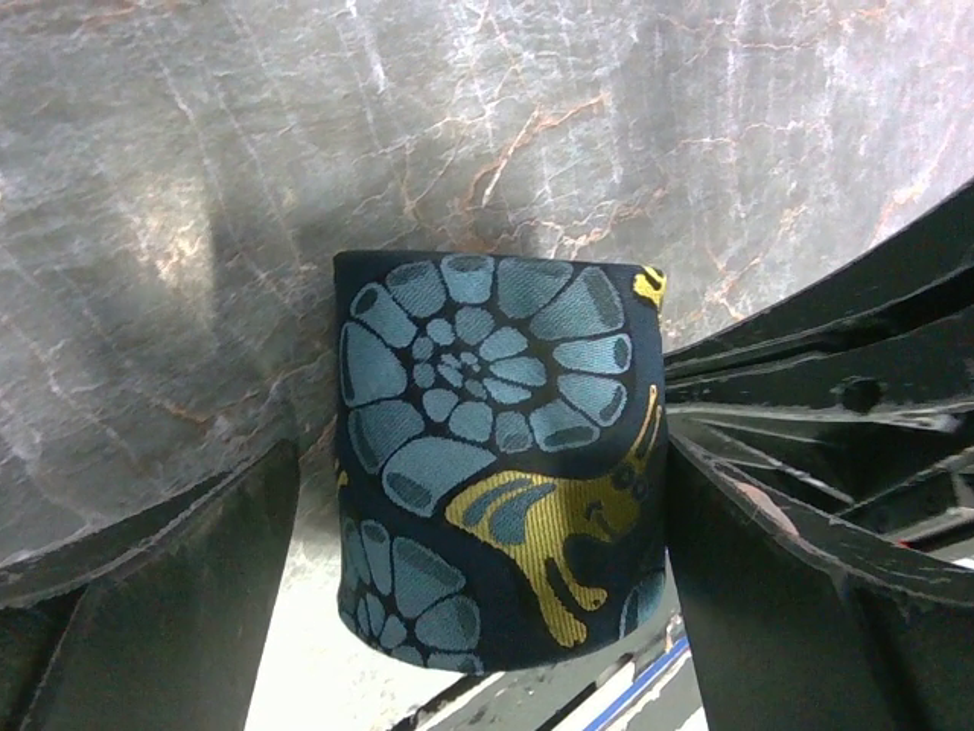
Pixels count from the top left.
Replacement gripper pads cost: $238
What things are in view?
Patterned dark fabric item, gripper fingers, grey veined stone-like surface, black ribbed object, blue strip
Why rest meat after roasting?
Resting lets the juices settle back through the meat, so less runs out when it's cut.
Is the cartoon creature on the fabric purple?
No, it's yellow.
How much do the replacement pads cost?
$238
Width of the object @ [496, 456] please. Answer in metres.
Approximately 0.062 metres.
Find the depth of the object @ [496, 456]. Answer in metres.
Roughly 0.113 metres.
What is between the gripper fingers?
A dark fabric-covered item with a cartoon pattern
